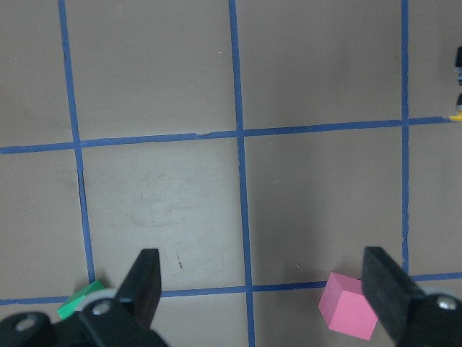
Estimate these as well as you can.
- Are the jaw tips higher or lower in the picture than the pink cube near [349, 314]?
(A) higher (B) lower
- (A)
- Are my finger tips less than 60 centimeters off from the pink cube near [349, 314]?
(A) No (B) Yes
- (B)
